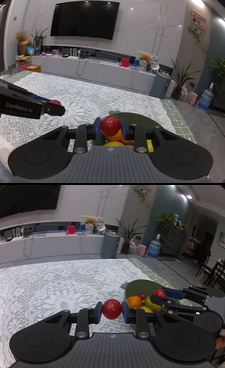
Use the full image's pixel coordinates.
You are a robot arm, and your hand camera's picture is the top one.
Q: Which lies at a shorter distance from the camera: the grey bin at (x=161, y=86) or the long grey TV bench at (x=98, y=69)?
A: The grey bin is closer.
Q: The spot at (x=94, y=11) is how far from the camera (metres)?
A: I'd say 1.31 metres.
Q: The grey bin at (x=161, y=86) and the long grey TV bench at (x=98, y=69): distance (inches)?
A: roughly 38 inches
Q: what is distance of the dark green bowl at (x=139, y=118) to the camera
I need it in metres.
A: I'd say 0.29 metres.
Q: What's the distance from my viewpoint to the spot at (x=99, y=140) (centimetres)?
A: I'd estimate 24 centimetres.
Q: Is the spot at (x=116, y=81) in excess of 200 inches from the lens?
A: No.
